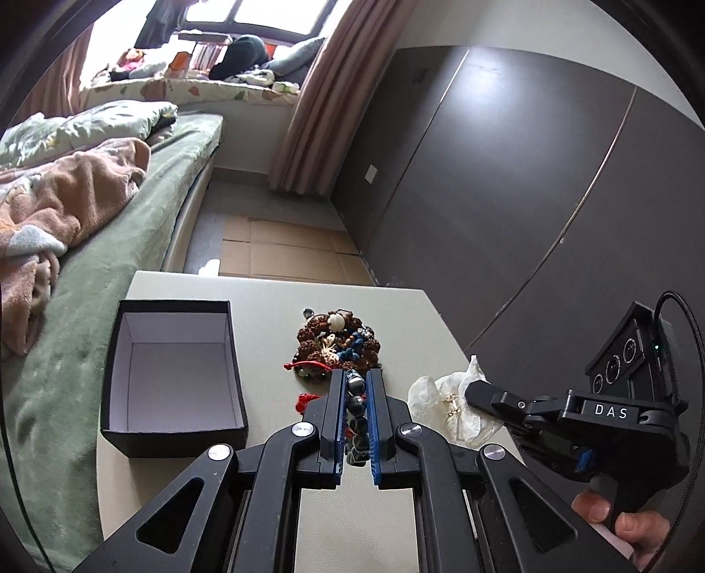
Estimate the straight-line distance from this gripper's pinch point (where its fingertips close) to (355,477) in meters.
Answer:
0.129

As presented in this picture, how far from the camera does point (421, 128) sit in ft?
3.103

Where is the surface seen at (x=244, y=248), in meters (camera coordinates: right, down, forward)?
(-0.465, -0.243, 1.059)

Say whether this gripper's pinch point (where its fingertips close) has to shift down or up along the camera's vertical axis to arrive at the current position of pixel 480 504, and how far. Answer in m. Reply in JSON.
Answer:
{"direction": "down", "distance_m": 0.022}

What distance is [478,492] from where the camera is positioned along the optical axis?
0.060 m

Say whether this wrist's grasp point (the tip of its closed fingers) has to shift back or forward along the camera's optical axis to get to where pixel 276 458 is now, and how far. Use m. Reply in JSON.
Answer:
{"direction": "back", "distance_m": 0.065}

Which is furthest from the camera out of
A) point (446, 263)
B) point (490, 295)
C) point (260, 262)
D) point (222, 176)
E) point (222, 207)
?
point (222, 176)

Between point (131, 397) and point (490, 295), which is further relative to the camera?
point (490, 295)

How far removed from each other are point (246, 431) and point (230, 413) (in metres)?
0.054

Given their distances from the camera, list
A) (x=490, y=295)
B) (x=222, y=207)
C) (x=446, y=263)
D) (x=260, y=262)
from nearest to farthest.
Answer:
(x=490, y=295), (x=446, y=263), (x=260, y=262), (x=222, y=207)

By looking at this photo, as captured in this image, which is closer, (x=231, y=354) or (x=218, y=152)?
(x=231, y=354)

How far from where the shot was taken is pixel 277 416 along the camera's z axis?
0.215m

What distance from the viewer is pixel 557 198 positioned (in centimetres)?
49.7

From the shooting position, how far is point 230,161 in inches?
53.87

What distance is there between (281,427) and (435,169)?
0.987m

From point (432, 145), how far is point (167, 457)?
115.0 cm

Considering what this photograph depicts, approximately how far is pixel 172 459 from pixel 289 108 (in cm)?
169.3

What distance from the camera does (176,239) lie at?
568 millimetres

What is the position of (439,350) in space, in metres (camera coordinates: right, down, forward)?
(0.116, 0.060, 0.355)

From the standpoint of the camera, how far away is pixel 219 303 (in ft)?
0.679

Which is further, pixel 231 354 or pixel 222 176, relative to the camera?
pixel 222 176

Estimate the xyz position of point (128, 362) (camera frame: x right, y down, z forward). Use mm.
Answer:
(-199, 49, 173)

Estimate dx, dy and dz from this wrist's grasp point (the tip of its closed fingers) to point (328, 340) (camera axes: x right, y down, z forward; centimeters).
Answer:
(-2.7, 0.1, 15.0)

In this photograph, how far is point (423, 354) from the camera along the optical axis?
340 millimetres

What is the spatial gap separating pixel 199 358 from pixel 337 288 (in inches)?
8.25

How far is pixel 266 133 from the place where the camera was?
4.306 ft

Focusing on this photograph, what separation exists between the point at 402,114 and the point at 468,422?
1.355 m
